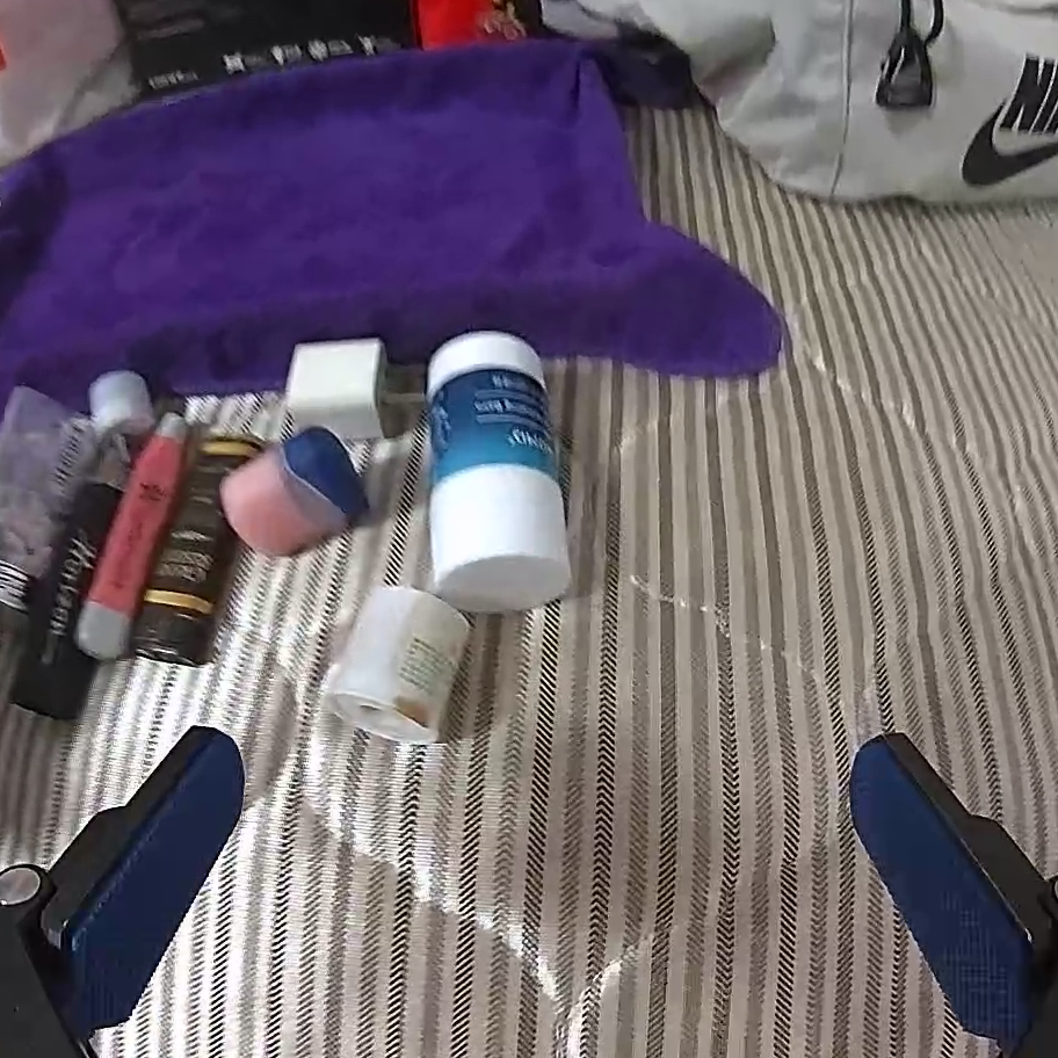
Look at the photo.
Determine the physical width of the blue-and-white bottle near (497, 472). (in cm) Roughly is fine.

It's about 3 cm across.

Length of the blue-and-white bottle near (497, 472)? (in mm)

It's about 82 mm long.

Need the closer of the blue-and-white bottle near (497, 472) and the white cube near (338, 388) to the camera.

The blue-and-white bottle, by the look of it.

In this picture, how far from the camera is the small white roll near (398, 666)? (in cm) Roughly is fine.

Its depth is about 16 cm.

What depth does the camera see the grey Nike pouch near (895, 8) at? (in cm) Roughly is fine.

The grey Nike pouch near (895, 8) sits about 21 cm away.

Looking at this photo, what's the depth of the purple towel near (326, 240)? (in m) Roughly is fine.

I'd say 0.28 m.

